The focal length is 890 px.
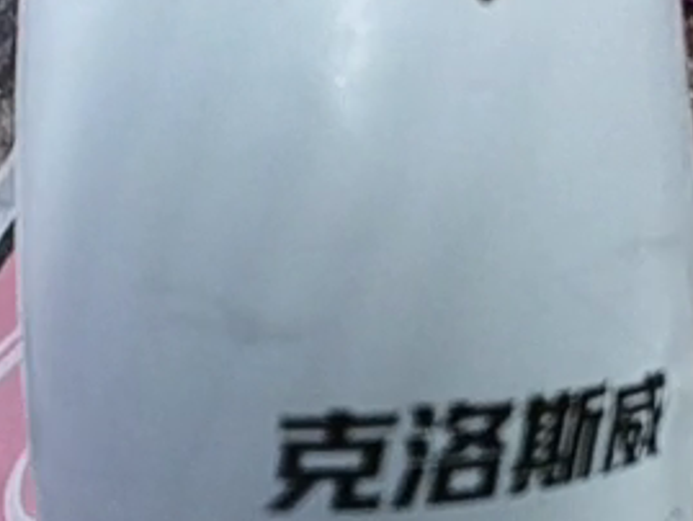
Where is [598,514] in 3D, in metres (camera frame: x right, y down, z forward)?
(0.018, 0.018, 0.060)

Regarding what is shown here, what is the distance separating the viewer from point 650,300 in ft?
0.207

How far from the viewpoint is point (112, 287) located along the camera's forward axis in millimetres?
61

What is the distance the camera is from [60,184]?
0.065 metres

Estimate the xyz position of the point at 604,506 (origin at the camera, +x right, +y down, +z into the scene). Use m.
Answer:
(0.019, 0.018, 0.060)

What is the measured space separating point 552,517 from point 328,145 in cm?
3.0

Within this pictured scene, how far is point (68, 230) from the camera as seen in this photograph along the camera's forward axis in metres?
0.064

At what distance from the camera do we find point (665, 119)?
66mm

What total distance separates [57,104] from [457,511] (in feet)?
0.139

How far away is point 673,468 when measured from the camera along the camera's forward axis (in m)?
0.065

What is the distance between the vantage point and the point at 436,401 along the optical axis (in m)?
0.057

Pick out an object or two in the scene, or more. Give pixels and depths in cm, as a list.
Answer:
- long white cylindrical tube [364, 359]: 5.6 cm

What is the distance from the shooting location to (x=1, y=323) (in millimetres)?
346

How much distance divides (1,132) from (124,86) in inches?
15.83

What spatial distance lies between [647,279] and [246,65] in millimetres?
33
